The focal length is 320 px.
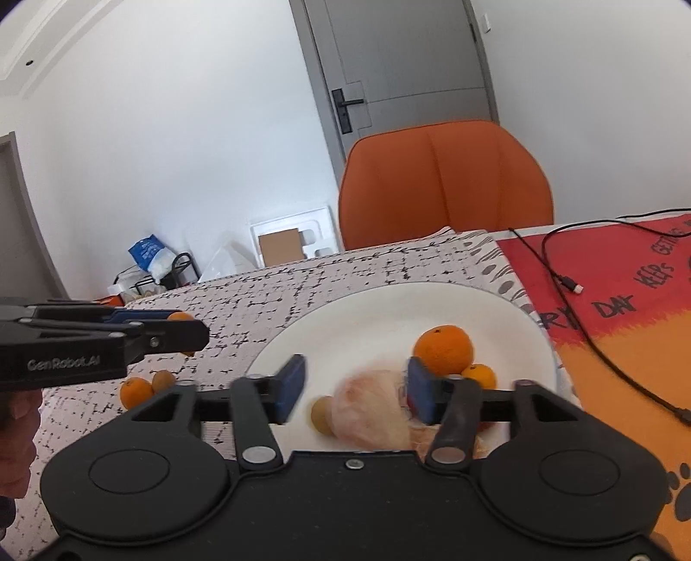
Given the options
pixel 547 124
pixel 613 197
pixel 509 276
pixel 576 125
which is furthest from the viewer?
pixel 547 124

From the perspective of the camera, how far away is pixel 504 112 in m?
1.283

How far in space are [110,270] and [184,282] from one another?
2.651ft

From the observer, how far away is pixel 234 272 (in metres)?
1.634

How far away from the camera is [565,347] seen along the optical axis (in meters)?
0.218

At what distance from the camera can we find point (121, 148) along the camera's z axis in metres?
1.537

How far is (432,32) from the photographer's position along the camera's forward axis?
1.199 meters

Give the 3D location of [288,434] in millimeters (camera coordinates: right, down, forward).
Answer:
(-44, 99, 195)

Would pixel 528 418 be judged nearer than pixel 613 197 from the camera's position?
Yes

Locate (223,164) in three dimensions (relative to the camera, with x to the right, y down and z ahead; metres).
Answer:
(-0.731, -0.668, 1.600)

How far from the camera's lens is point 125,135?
149.6 centimetres

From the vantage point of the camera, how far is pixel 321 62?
1315mm

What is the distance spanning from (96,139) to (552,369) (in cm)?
251.7

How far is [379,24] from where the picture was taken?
47.27 inches

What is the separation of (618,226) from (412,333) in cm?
39.1

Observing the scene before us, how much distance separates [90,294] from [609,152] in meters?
3.346

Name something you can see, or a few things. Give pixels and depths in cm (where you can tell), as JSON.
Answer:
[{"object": "larger orange", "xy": [442, 349], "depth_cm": 20.1}, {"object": "small brown fruit", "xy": [321, 415]}]

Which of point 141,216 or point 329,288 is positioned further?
point 141,216
